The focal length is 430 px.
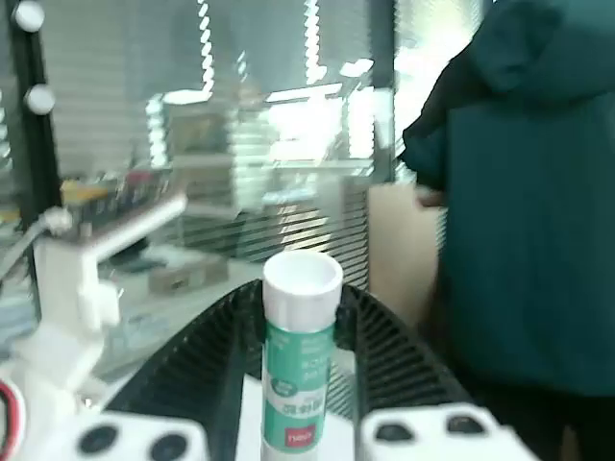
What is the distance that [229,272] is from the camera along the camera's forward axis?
940 mm

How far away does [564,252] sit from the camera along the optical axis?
2.025 feet

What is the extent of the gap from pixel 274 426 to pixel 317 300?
0.166 feet

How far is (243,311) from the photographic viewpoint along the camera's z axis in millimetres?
116

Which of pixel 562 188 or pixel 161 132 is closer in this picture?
pixel 562 188

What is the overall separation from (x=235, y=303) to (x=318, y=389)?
0.130 ft

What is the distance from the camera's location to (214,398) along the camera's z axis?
87 millimetres

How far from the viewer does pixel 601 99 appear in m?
0.558

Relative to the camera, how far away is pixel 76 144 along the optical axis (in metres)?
0.710

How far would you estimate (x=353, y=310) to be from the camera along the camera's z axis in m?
0.118

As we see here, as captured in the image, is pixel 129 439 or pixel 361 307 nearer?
pixel 129 439

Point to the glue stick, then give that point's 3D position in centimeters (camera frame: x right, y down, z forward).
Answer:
(300,356), at (-0.5, 3.7, 12.6)

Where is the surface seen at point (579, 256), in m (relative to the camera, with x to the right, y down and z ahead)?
(0.365, 0.036, 0.605)

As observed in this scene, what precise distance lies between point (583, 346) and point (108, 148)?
816 mm

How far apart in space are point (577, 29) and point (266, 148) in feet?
2.154

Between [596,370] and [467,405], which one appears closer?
[467,405]

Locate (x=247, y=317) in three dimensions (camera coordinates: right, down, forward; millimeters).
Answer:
(-19, 23, 115)

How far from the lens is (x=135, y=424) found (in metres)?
0.074
